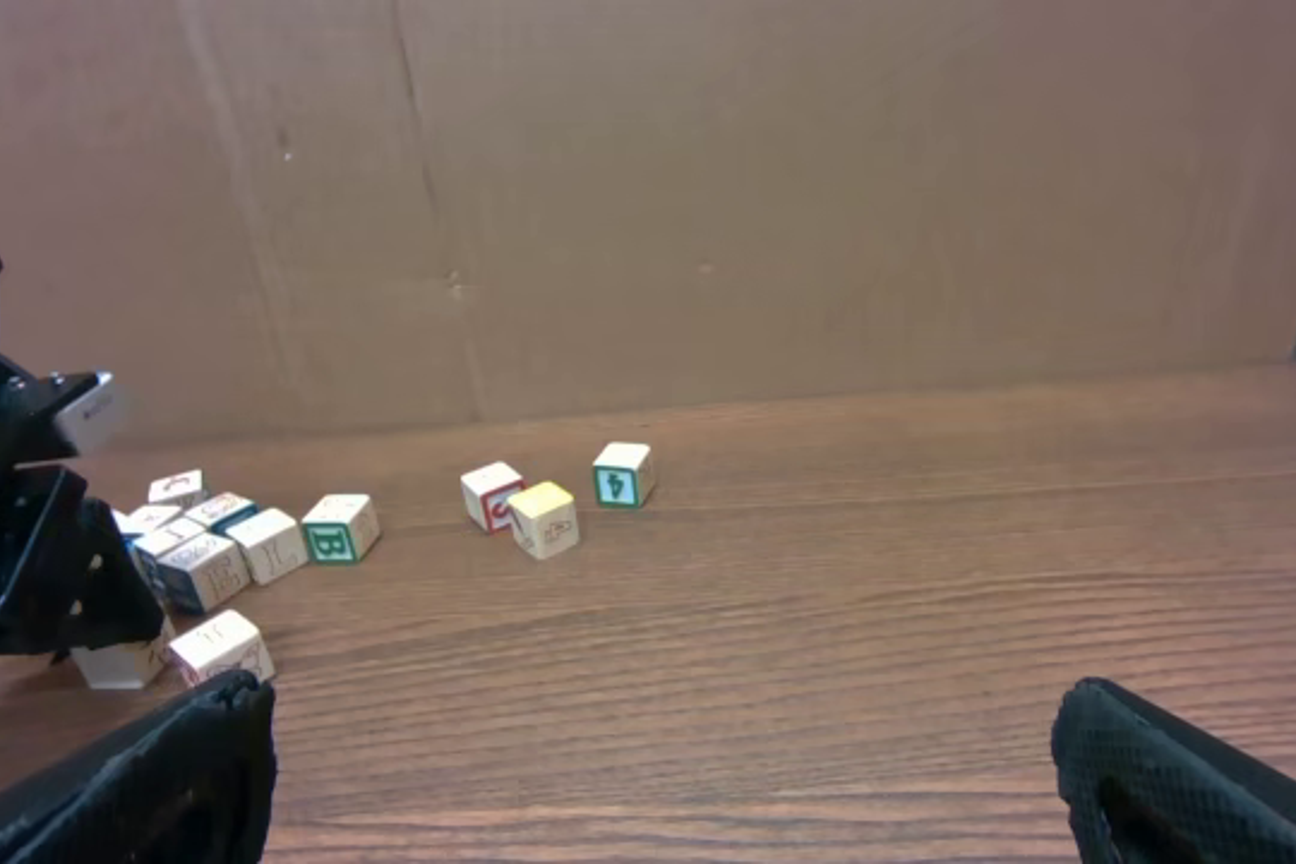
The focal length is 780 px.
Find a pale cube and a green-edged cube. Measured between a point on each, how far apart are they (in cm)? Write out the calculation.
Pale cube: pixel (267, 536), depth ≈ 44.8 cm
Green-edged cube: pixel (625, 464), depth ≈ 49.0 cm
Gap in the image plane ≈ 20.8 cm
Depth gap = 49.0 - 44.8 = 4.2 cm
Distance = √(gap in the image plane² + depth gap²) = √(20.8² + 4.2²) = 21.2 cm
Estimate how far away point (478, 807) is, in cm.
30.4
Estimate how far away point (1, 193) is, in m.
0.564
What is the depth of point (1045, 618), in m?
0.374
